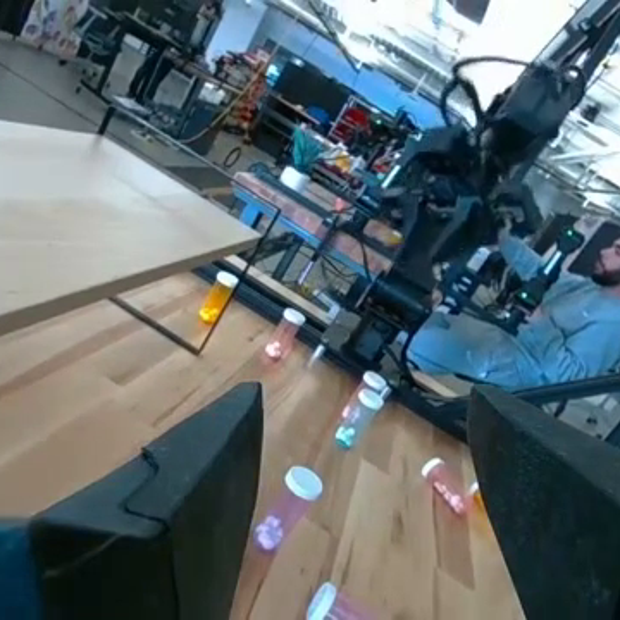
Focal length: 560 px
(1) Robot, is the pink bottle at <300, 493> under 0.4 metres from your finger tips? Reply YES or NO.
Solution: YES
